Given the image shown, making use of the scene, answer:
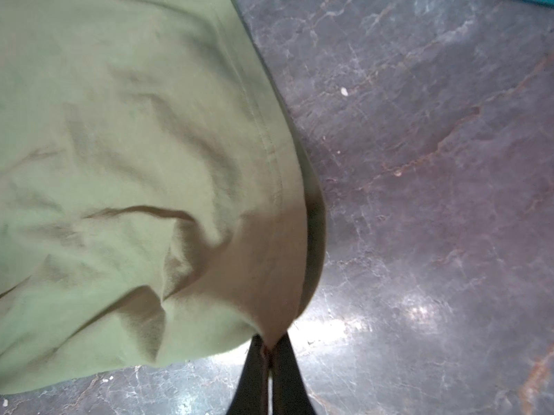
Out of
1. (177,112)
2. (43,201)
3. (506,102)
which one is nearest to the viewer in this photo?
(506,102)

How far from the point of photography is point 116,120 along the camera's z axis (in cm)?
19.5

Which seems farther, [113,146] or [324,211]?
[113,146]

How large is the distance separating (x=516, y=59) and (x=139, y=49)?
264 millimetres

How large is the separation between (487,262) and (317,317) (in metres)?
0.109

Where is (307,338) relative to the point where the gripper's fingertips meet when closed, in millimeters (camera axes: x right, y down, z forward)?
(27, 40, 78)

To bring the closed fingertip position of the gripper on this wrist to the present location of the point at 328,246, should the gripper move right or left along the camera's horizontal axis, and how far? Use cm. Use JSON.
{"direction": "right", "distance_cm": 4.1}

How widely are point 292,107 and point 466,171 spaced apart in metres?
0.119

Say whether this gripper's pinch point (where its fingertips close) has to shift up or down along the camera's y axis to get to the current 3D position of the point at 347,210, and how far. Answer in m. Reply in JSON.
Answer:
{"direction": "up", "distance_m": 0.047}

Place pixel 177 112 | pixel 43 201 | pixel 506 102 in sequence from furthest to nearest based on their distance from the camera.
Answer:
pixel 43 201, pixel 177 112, pixel 506 102

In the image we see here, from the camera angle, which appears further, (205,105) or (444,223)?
(205,105)

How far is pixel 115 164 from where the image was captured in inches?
7.70

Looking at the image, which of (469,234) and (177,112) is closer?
(469,234)

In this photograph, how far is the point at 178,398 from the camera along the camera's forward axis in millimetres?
197

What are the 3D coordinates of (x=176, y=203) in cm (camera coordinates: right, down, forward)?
(-8.1, -0.3, 18.5)

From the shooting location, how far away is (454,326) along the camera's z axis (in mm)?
152

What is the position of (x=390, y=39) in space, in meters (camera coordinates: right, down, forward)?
(0.076, -0.106, 0.159)

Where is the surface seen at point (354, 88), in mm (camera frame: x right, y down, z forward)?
(54, -78, 164)

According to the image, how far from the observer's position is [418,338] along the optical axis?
15.7 cm

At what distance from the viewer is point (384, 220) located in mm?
160

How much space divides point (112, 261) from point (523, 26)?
0.328 metres

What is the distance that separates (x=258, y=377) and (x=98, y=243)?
202 mm

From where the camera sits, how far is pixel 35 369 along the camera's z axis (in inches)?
8.64

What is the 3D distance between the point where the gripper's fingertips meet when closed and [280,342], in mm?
17

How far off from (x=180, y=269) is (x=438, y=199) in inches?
7.40

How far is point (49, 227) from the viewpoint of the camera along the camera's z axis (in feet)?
0.687

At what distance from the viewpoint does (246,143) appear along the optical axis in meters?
0.179
